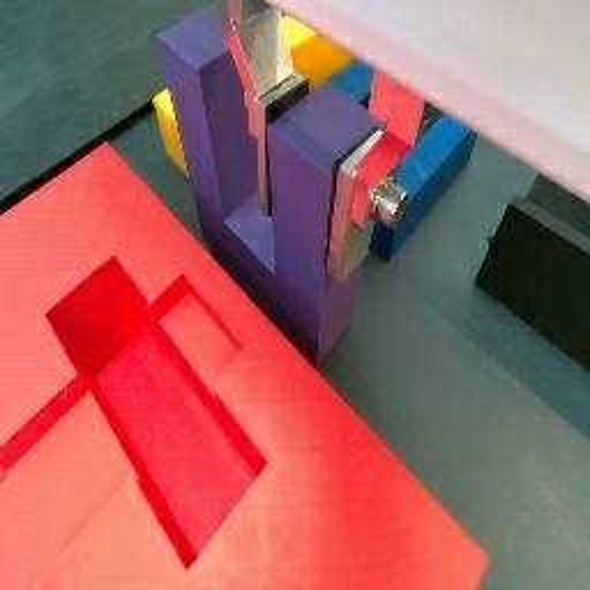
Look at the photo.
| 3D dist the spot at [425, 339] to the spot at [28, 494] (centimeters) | 18.6 |
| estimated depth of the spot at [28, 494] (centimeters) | 12.8 |
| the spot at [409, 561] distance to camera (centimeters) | 10.5 |
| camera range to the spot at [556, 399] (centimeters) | 18.0 |
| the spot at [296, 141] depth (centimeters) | 12.6 |
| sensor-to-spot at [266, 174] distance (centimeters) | 14.7 |
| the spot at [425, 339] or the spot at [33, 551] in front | spot at [33, 551] |
